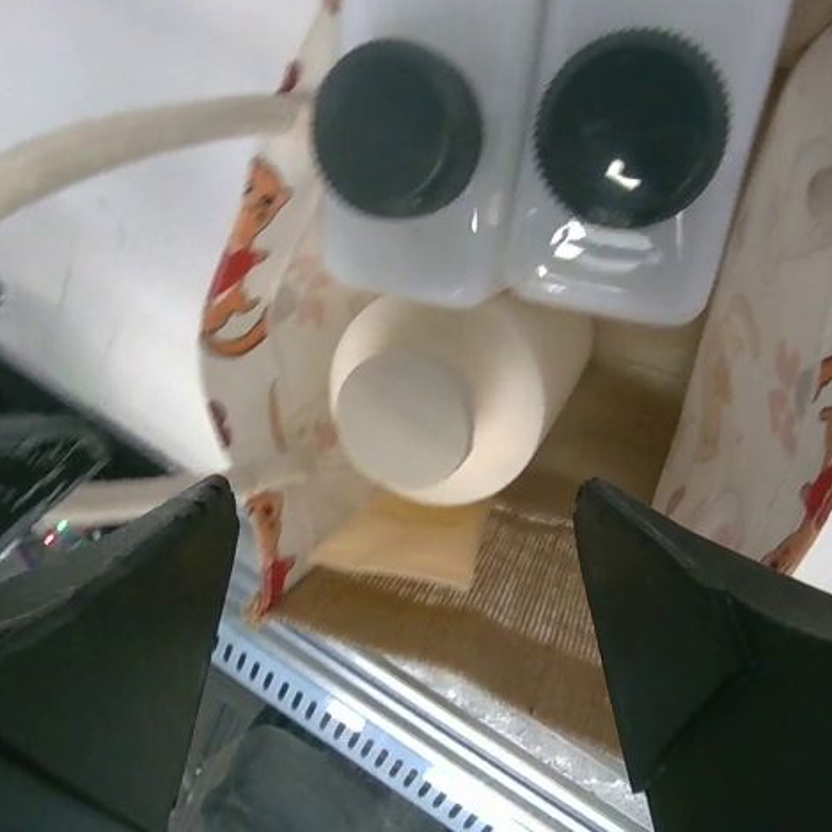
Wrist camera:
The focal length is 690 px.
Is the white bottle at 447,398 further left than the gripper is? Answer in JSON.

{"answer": false}

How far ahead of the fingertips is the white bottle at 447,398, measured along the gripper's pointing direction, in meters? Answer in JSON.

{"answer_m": 0.037}

